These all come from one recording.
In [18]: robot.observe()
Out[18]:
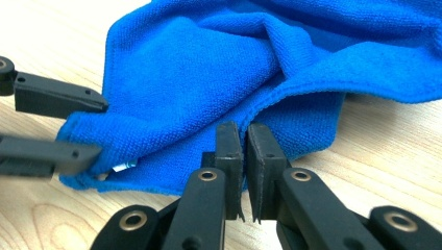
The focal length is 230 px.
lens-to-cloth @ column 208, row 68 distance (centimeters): 15.0
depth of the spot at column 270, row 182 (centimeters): 7.4
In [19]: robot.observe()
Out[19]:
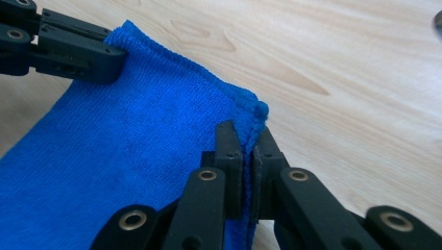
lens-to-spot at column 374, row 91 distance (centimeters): 14.6
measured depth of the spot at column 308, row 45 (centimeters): 16.5
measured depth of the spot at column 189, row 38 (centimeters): 17.6
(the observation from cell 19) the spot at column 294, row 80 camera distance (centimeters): 15.3
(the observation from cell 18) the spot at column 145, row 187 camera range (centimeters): 10.6
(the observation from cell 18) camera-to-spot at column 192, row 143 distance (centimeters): 12.5
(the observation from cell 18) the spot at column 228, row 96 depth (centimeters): 13.0
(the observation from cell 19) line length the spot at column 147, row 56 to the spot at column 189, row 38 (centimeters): 5.9
